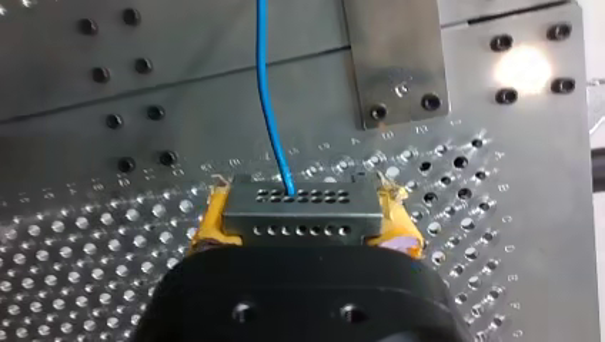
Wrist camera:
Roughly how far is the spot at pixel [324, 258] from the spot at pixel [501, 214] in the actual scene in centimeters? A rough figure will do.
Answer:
roughly 23 cm
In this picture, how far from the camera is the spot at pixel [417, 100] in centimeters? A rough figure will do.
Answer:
roughly 26 cm
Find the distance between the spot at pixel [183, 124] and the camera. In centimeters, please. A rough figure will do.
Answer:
roughly 28 cm
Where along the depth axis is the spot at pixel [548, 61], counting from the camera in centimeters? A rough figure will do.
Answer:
roughly 26 cm
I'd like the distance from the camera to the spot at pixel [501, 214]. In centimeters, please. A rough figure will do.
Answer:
roughly 28 cm
